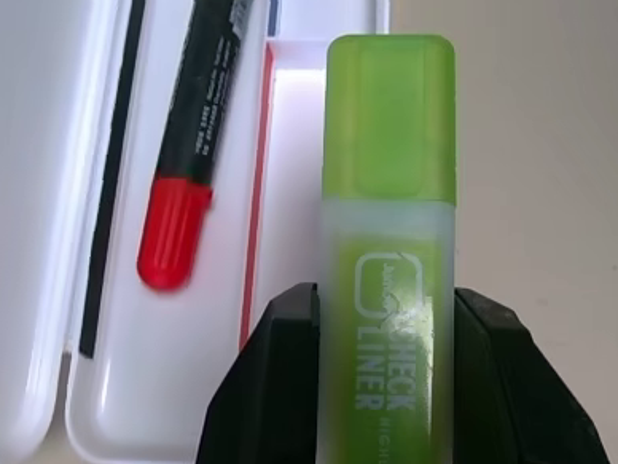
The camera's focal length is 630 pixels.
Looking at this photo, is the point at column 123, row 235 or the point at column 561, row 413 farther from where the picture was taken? The point at column 123, row 235
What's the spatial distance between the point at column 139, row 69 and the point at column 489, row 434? 0.174 meters
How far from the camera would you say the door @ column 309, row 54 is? Not visible
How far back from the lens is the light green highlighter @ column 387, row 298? 0.105 meters
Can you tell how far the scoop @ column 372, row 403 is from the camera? Not in view
